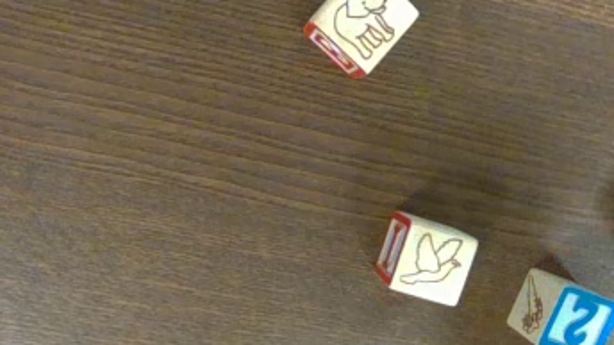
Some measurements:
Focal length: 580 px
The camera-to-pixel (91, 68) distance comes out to 24.5 cm.
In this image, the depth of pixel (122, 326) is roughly 25.4 cm.
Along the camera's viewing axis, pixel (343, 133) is 25.9 cm out.
